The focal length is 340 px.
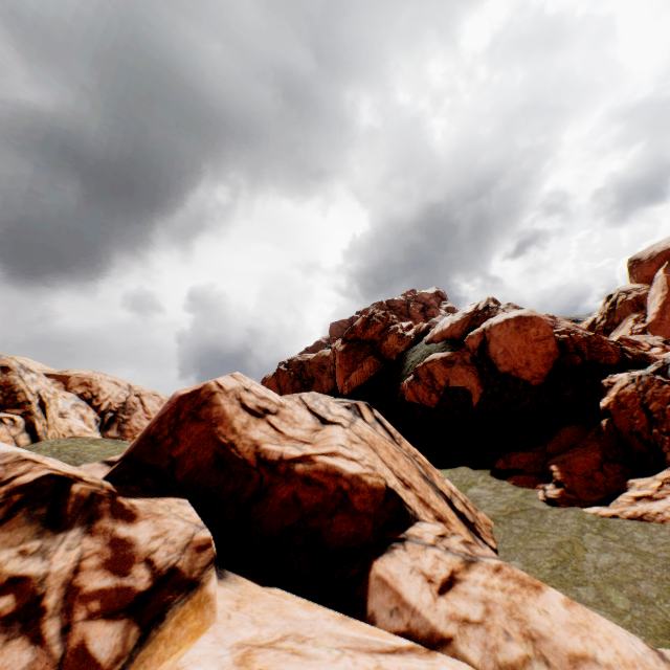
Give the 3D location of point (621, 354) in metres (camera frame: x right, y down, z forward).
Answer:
(18.59, 1.26, 21.75)

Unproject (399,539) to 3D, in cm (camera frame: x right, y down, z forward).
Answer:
(151, 481, 788)

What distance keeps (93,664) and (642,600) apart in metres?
13.0

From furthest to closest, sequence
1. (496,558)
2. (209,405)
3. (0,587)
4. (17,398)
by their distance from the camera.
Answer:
(17,398), (209,405), (496,558), (0,587)

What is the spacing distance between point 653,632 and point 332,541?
8370 mm

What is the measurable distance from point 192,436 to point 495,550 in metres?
11.9

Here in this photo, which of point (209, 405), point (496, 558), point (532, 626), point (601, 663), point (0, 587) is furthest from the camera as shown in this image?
point (209, 405)

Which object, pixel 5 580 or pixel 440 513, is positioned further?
pixel 440 513

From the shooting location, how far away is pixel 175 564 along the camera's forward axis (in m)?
5.38

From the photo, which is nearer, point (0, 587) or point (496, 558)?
point (0, 587)

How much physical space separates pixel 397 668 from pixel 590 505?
614 inches

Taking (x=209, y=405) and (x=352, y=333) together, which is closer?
(x=209, y=405)

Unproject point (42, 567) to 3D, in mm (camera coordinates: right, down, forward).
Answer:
(-4422, 3520, 5062)

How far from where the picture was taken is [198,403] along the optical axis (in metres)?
8.72

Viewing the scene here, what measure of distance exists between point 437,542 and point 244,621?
496cm

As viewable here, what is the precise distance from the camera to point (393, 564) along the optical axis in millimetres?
7074

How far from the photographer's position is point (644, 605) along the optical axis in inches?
358

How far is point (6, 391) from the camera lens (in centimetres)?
3984

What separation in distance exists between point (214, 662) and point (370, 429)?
971cm

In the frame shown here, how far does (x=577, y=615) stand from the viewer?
239 inches

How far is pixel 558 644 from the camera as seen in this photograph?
5.56 meters

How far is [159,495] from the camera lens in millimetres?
7129

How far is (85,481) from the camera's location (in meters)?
6.58
